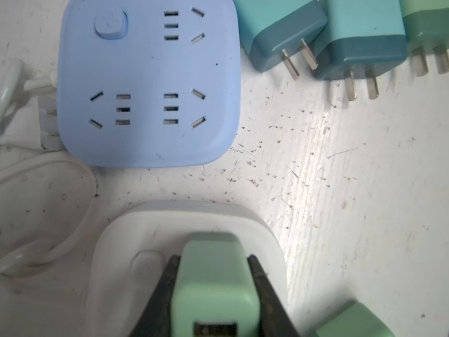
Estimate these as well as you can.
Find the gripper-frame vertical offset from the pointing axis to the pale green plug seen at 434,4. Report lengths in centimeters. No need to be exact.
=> You'd move 10cm up.
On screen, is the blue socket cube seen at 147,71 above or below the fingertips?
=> In the image, the blue socket cube seen at 147,71 is above the fingertips.
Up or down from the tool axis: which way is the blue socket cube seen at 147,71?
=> The gripper should go up.
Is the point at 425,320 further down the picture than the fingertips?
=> Yes.
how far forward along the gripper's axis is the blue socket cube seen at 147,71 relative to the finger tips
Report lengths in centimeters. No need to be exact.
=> 6cm more.
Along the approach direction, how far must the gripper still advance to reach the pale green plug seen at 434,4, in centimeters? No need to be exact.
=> 7cm along the approach axis.
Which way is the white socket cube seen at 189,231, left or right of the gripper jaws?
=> My answer: left.
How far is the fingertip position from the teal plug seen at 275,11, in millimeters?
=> Looks like 125mm.
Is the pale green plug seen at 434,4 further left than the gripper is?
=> no
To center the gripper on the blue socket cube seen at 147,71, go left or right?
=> Left for the blue socket cube seen at 147,71.
